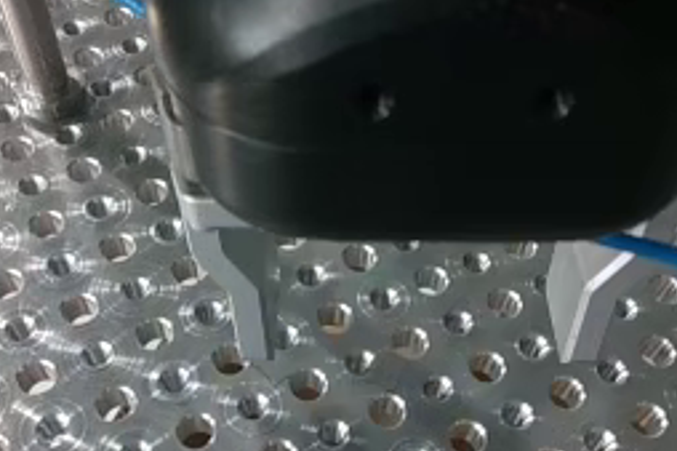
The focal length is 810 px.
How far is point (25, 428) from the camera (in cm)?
18.4
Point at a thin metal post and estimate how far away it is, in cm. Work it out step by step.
Location: (33, 41)
Edges: (10, 41), (51, 27)
Span in pixels = √((51 − 10)² + (41 − 27)²) = 43 px
Actual span ≈ 1.1 cm
Depth = focal length × actual span ÷ span in pixels = 810 × 1.1 ÷ 43 = 20.7 cm
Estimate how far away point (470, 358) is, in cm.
20.3
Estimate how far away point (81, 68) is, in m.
0.245
